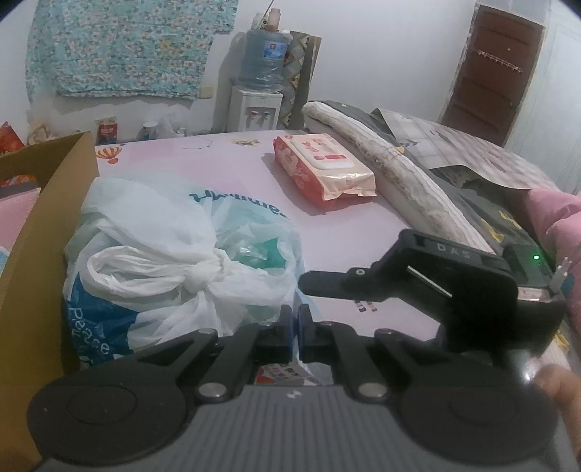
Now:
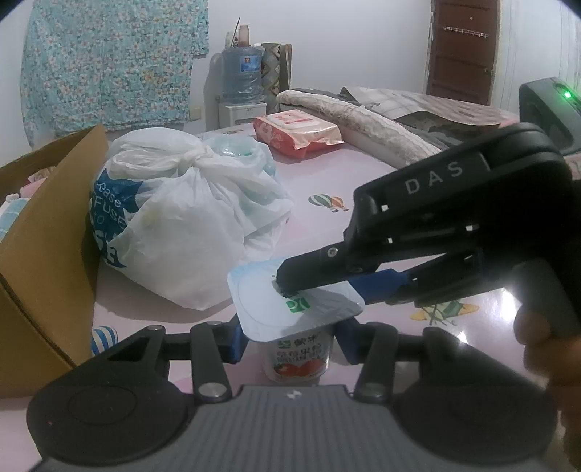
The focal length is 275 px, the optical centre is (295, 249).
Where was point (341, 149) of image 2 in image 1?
[373, 203]
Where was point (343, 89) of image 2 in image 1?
[376, 110]
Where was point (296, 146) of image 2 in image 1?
[324, 196]
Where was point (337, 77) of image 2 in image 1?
[360, 79]
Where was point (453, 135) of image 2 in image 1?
[483, 193]
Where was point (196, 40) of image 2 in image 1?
[222, 15]
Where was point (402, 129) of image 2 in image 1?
[446, 200]
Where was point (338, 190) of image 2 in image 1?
hidden
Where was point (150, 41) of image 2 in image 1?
[173, 8]
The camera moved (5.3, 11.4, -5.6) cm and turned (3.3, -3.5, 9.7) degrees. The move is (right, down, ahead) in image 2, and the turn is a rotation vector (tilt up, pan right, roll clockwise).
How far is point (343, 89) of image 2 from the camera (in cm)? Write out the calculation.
In image 1: (376, 110)
Lens distortion: too large to triangulate
Depth by eye ≈ 72.6 cm
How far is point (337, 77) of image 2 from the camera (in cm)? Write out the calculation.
In image 1: (360, 79)
Lens distortion: too large to triangulate
Depth by eye ≈ 186.3 cm
